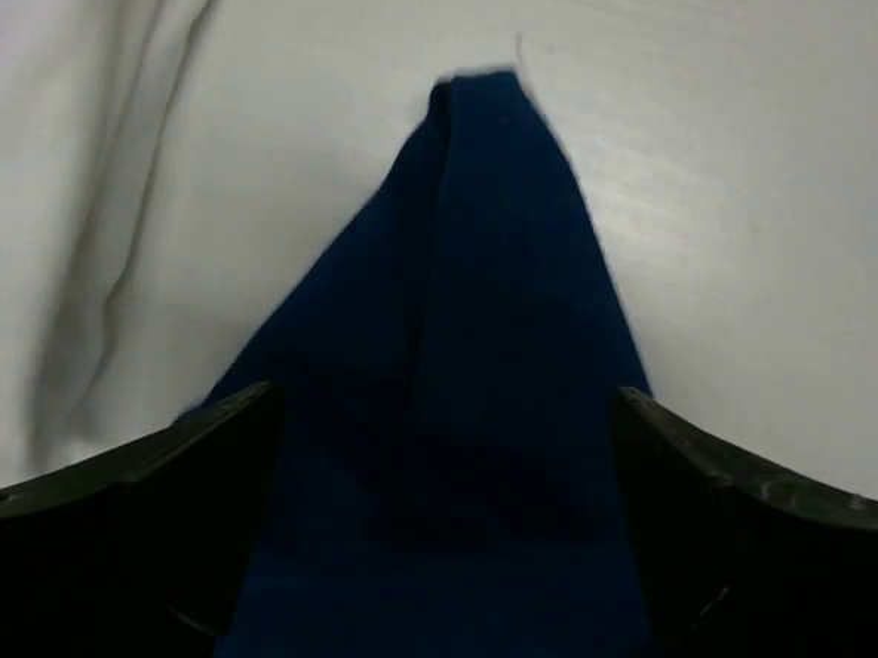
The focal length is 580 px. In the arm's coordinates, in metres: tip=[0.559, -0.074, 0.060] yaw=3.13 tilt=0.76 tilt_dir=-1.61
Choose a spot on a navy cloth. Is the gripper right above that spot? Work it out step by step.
Navy cloth: at (450, 350)
Going straight down, the gripper lands at: (443, 378)
Error right in the image: about 0.002 m
Error up in the image: about 0.009 m
Image right, in the arm's axes = (cos(yaw), sin(yaw)) = (cos(3.13), sin(3.13)) = (-1.000, 0.012)
Image up, in the arm's axes = (-sin(yaw), cos(yaw)) = (-0.012, -1.000)
Move = error right * image right + error up * image up = 0.002 * (-1.000, 0.012) + 0.009 * (-0.012, -1.000) = (-0.002, -0.009) m
Target = tip + move = (0.559, -0.074) + (-0.002, -0.009) = (0.557, -0.083) m
Length of the move = sqrt((-0.002)^2 + (-0.009)^2) = 0.009 m
Lined up (within 0.02 m)? 0.009 < 0.02, so yes
